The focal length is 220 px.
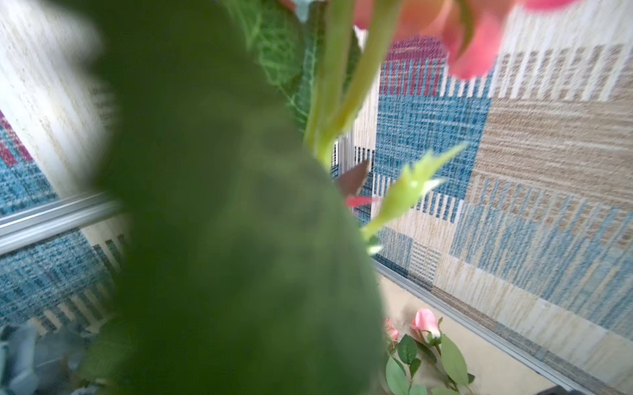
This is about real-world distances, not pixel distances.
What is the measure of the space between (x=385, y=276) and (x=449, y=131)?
381mm

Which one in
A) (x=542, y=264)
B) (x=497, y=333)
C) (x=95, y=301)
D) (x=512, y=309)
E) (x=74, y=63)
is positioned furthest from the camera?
(x=497, y=333)

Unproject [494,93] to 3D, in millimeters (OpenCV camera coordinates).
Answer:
(291, -161, 379)

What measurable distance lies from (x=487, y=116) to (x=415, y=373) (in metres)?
0.459

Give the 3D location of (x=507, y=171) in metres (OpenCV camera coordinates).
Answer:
(0.329, -0.043, 0.404)

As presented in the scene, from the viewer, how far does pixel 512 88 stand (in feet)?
1.187

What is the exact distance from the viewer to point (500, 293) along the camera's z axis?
494 millimetres

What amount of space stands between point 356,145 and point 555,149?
37.2 centimetres

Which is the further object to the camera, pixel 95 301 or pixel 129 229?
pixel 95 301

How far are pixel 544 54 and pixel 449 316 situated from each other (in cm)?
49.2

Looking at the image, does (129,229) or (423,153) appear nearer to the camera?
(129,229)

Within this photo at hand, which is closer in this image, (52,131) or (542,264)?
(52,131)

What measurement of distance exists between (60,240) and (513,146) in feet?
2.250

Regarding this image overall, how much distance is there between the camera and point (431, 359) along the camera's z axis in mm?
463

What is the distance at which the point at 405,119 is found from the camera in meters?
0.499

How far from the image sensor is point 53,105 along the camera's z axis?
0.770ft

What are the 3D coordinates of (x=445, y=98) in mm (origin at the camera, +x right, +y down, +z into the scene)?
(241, -176, 430)

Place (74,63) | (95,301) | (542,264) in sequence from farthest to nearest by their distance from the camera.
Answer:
(542,264), (95,301), (74,63)

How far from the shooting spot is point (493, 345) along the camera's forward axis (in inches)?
19.12

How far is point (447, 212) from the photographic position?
0.510 m

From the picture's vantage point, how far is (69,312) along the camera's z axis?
0.312m

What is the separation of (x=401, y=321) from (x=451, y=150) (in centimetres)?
36.9

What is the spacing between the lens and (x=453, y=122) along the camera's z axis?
436mm
